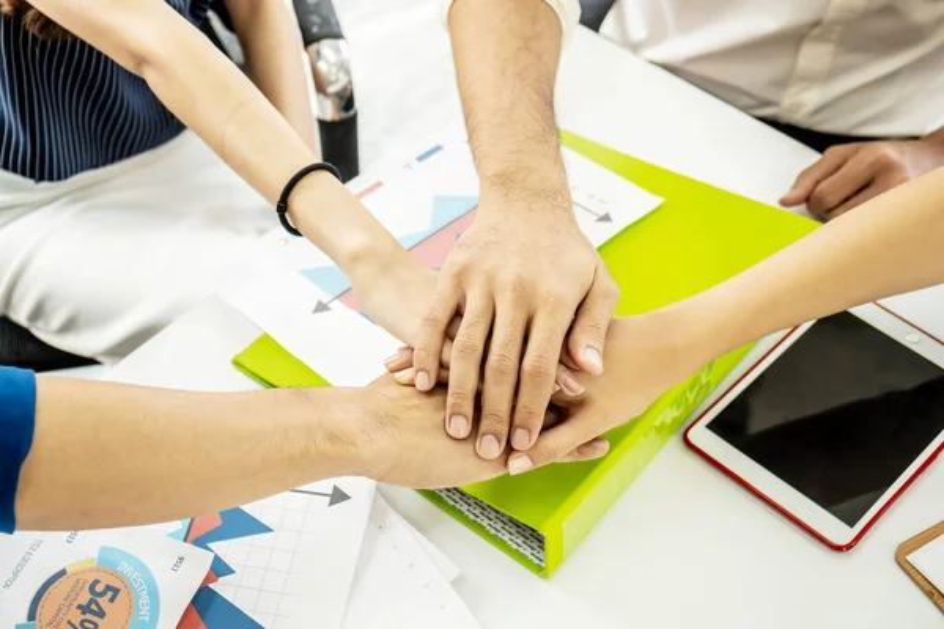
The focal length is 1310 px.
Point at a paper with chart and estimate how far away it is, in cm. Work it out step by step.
Location: (422, 230)
Edge pixels: (249, 318), (601, 167)
Size in pixels = √((601 - 249)² + (318 - 167)²) = 383 px
True size ≈ 27.7 cm
Depth = focal length · true size / size in pixels = 1310 · 27.7 / 383 = 94.7 cm
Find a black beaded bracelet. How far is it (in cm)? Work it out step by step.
Location: (291, 187)
Edge pixels: (279, 220), (321, 162)
Size in pixels = √((321 - 279)² + (220 - 162)²) = 72 px
True size ≈ 5.2 cm
Depth = focal length · true size / size in pixels = 1310 · 5.2 / 72 = 94.6 cm
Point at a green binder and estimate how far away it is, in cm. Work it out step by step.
Location: (645, 285)
Edge pixels: (461, 521), (749, 200)
Size in pixels = √((749 - 461)² + (521 - 200)²) = 431 px
True size ≈ 29.0 cm
Depth = focal length · true size / size in pixels = 1310 · 29.0 / 431 = 88.1 cm
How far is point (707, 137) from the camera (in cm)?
108.4
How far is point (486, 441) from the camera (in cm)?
81.7
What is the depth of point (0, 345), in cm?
106.3
